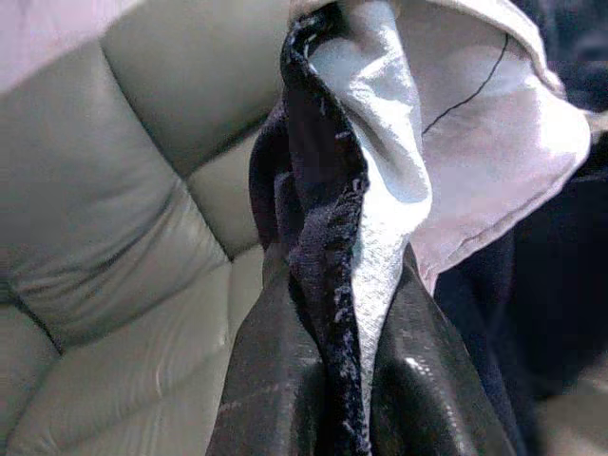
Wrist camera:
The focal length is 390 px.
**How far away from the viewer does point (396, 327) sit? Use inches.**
around 2.4 in

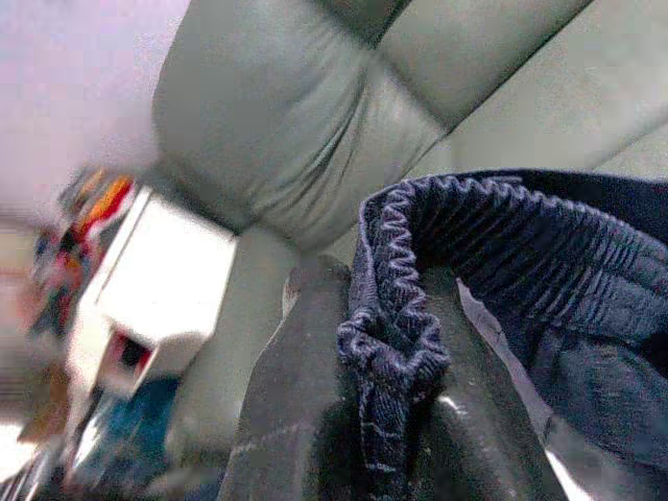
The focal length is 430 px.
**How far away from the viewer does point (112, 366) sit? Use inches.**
around 43.1 in

